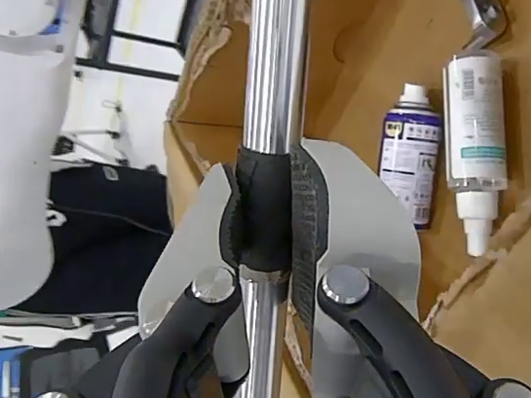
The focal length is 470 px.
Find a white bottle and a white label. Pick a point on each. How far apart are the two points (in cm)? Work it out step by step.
White bottle: pixel (476, 172), depth ≈ 31.2 cm
White label: pixel (476, 104), depth ≈ 31.3 cm
Gap across the image ≈ 4.6 cm
Depth gap = 31.3 - 31.2 = 0.1 cm
Total distance = √(gap across the image² + depth gap²) = √(4.6² + 0.1²) = 4.6 cm
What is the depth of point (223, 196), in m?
0.112
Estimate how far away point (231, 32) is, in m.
0.373
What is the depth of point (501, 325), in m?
0.161
